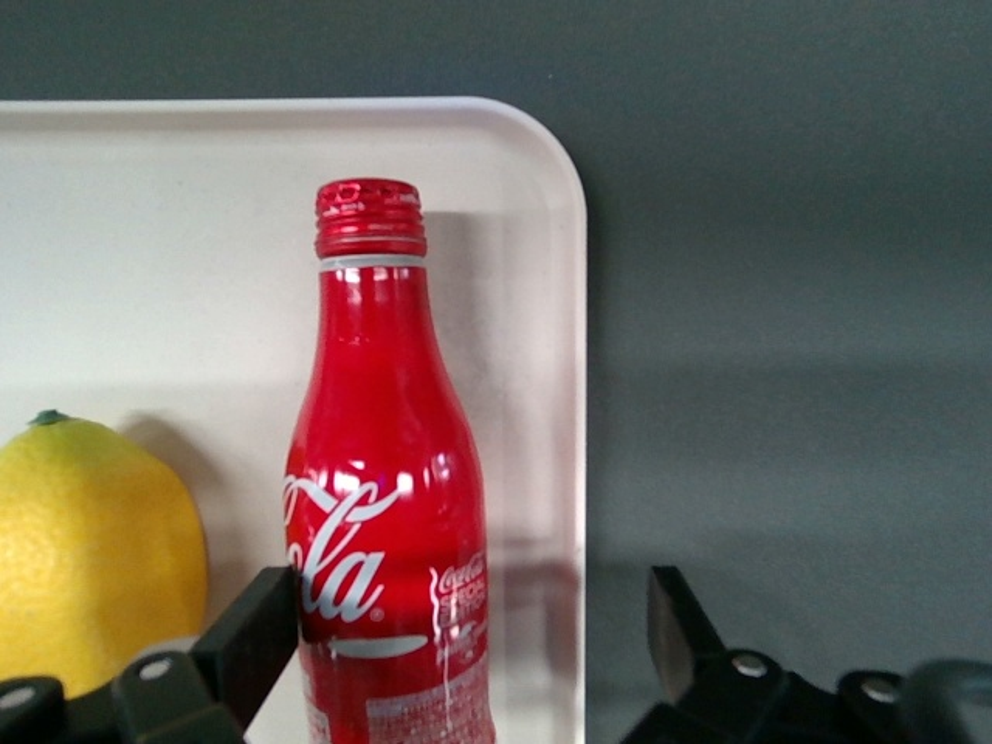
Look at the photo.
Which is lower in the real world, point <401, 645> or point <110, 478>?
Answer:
Point <110, 478>
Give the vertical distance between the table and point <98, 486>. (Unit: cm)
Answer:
Approximately 4 cm
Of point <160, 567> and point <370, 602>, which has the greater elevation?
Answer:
Point <370, 602>
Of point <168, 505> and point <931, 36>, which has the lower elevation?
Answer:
Point <931, 36>
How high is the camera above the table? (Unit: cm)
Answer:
Approximately 19 cm
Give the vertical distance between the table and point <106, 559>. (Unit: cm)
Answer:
Approximately 4 cm
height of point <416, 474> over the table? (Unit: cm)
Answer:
Approximately 6 cm
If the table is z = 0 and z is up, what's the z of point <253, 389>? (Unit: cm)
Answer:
Approximately 0 cm
